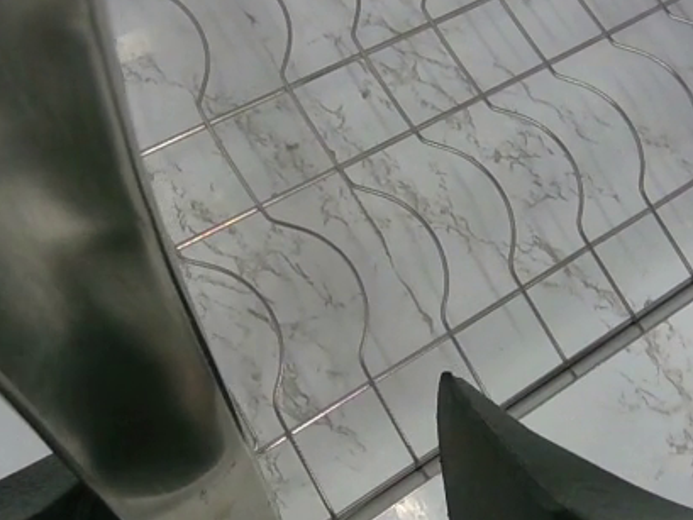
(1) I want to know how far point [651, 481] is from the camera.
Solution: 315 millimetres
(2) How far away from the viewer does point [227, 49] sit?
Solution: 337 millimetres
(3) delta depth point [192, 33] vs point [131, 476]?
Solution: 258 millimetres
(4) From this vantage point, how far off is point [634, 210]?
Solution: 358 millimetres
